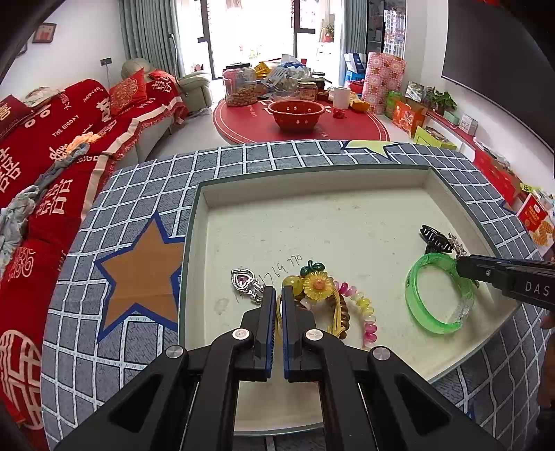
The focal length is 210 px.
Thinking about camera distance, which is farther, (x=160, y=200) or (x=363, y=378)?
(x=160, y=200)

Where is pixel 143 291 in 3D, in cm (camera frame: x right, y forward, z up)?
(-12.4, 16.2, -4.9)

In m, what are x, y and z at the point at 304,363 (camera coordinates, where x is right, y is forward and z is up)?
(0.009, 0.067, -0.045)

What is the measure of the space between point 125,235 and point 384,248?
11.05 inches

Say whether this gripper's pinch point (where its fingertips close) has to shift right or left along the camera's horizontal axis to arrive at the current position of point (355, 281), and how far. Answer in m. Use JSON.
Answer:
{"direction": "right", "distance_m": 0.061}

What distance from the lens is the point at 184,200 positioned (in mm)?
236

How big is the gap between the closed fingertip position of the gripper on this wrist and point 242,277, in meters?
0.042

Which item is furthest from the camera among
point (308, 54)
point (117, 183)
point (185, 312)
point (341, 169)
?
point (308, 54)

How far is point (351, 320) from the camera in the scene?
0.465 ft

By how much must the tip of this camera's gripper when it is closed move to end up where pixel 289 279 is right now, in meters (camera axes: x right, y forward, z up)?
(0.007, 0.010, 0.007)

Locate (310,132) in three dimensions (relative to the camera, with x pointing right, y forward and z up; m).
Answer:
(0.096, 0.612, 0.331)

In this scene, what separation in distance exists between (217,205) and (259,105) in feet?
2.705

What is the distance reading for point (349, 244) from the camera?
7.34 inches

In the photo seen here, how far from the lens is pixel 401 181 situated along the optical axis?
232mm

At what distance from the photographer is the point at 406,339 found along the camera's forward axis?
0.421ft

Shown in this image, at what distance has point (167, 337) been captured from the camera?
0.138 m

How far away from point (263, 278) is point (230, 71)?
3.557 ft

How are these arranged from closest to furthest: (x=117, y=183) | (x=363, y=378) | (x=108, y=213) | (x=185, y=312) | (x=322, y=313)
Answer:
(x=363, y=378) < (x=185, y=312) < (x=322, y=313) < (x=108, y=213) < (x=117, y=183)

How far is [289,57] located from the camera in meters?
0.920

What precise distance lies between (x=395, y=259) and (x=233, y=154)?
0.857 feet

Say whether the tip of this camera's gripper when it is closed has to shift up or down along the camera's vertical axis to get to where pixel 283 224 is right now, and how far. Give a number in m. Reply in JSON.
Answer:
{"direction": "up", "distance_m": 0.047}

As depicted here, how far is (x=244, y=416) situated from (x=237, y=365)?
8.0 cm

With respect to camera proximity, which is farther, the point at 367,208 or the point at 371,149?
the point at 371,149

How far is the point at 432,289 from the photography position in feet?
0.493

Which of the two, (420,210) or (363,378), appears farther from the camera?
(420,210)

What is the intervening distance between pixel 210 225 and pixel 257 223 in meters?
0.048

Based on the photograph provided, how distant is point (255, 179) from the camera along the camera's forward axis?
208 millimetres
